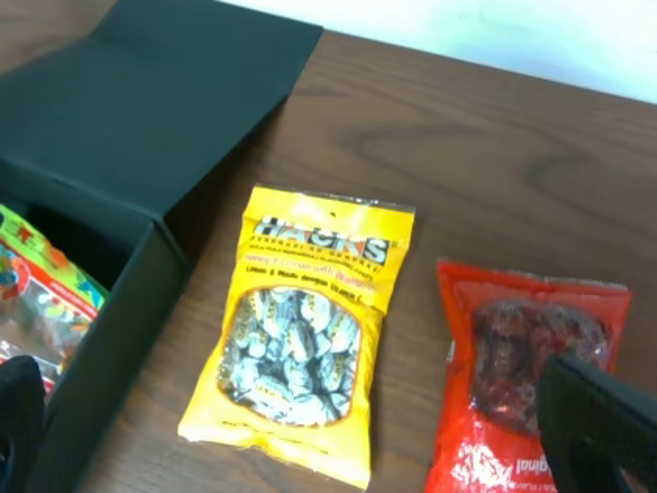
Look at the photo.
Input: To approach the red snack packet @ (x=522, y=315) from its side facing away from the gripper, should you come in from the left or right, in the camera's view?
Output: right
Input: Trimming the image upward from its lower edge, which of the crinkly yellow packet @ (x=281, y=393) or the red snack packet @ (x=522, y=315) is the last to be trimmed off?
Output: the red snack packet
